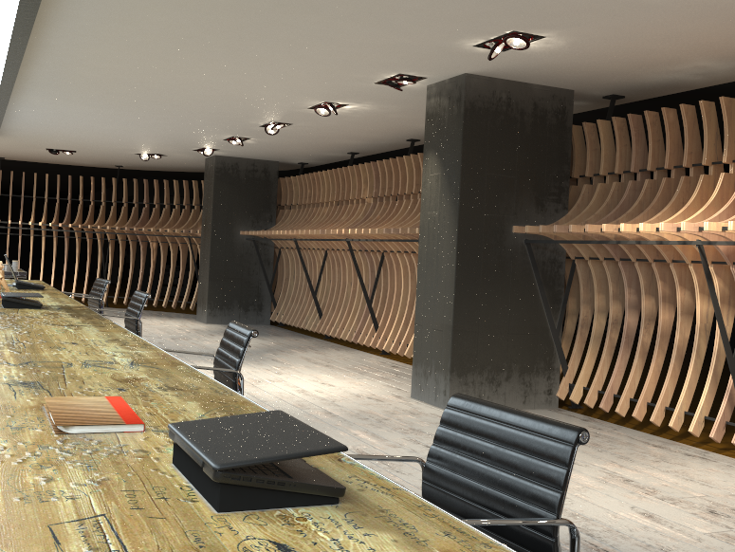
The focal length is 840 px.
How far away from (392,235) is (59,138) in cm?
573

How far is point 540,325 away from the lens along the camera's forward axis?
7336mm

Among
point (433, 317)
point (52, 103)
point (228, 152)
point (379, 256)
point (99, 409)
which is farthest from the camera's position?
point (228, 152)

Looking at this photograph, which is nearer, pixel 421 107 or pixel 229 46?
pixel 229 46

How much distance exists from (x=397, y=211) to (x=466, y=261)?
12.1 ft

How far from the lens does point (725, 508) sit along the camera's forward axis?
4.55 m

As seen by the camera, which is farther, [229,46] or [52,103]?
[52,103]

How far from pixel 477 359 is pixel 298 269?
7056 millimetres

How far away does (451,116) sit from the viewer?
7073 mm

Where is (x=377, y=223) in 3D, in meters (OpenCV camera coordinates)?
(0.13, -0.67, 10.68)

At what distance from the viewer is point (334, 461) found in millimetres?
1907

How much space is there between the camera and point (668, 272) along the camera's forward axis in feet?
22.0

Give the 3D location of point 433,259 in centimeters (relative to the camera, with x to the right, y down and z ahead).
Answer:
(57, -14, 725)

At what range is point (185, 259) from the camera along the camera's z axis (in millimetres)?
15933

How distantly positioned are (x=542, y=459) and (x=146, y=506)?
914 millimetres

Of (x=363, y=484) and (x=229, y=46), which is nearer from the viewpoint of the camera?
(x=363, y=484)

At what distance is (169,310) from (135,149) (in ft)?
13.1

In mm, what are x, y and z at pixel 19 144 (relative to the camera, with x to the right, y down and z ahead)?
(-5728, -2160, 13514)

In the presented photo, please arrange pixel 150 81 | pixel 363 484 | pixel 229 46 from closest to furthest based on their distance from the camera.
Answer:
pixel 363 484 < pixel 229 46 < pixel 150 81

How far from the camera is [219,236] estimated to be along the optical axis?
541 inches

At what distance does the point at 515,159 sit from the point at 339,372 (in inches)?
120

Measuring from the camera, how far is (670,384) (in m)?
6.50

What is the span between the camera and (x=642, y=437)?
6.35 m
